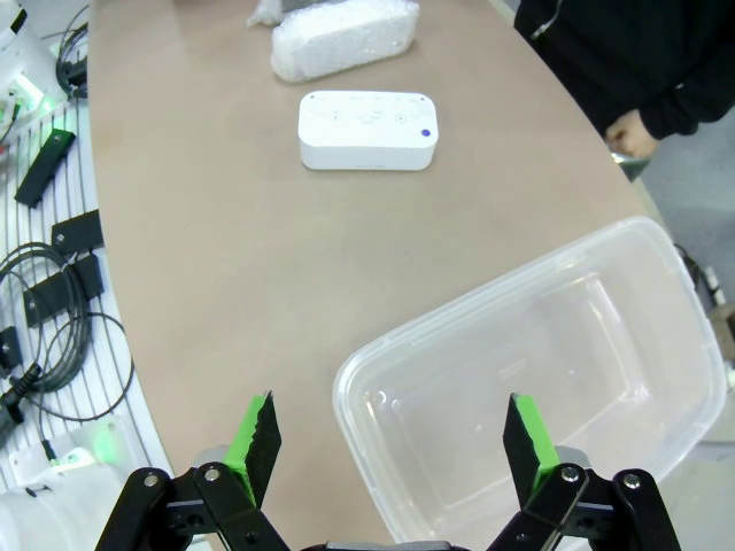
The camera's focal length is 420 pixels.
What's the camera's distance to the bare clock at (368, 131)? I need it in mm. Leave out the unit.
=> 382
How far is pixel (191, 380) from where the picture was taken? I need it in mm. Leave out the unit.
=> 358
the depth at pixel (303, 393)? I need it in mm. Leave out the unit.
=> 361
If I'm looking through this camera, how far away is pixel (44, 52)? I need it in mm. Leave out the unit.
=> 549
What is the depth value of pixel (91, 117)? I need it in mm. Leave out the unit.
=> 428
